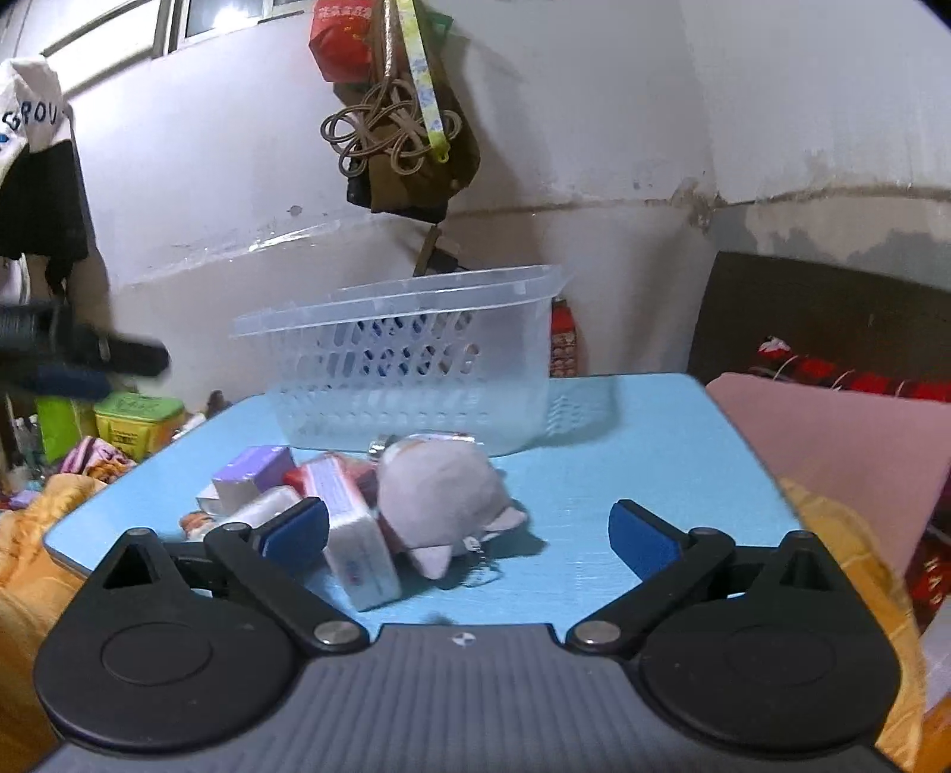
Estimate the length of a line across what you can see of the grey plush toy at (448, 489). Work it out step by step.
True span ≈ 6.1 cm
Edges: (390, 529), (490, 462)
Span in the image = √((490 − 390)² + (529 − 462)²) = 120 px
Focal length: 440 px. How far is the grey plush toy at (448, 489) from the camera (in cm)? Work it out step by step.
Depth = focal length × true span / span in the image = 440 × 6.1 / 120 = 22.4 cm
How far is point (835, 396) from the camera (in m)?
0.576
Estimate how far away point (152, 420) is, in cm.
91.7
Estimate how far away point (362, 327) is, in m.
0.300
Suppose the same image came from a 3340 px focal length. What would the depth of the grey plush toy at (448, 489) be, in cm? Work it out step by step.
Depth = focal length × true span / span in the image = 3340 × 6.1 / 120 = 169.8 cm
